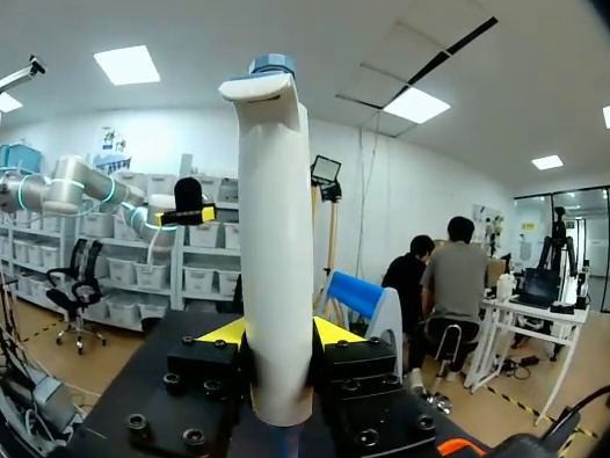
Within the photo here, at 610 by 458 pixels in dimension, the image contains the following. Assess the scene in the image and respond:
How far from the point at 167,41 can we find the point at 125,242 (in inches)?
72.68

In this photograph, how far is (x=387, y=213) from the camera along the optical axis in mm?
3152

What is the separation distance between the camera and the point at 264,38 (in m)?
1.475

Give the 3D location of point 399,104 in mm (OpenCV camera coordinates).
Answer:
(1067, -1357, 2313)

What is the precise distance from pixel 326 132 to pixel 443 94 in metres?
1.542

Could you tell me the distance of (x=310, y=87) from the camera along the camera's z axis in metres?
2.210

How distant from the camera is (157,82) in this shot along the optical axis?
6.200 ft

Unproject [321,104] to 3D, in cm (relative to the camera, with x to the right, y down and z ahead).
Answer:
(21.5, -141.4, 254.4)

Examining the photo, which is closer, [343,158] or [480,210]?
[343,158]

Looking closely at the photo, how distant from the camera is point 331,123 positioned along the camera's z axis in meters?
2.960

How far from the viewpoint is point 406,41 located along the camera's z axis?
4.424 feet

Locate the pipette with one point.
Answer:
[280, 261]

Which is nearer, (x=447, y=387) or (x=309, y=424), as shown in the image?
(x=309, y=424)

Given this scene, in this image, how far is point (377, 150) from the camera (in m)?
3.150

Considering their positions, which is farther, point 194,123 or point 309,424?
point 194,123

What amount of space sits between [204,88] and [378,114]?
2.018 m

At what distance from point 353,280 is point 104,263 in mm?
2399

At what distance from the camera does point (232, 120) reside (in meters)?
2.631
